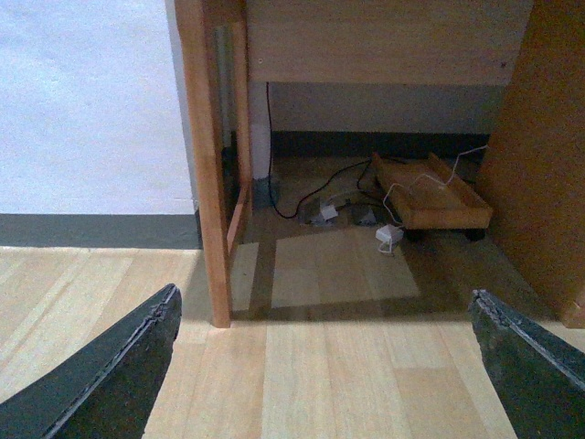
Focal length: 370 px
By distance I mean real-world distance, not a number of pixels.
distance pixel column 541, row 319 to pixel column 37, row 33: 49.2 in
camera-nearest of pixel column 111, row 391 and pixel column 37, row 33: Pixel column 111, row 391
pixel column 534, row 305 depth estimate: 32.9 in
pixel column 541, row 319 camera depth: 31.4 in
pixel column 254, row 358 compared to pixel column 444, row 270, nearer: Pixel column 254, row 358
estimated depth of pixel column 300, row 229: 43.1 in
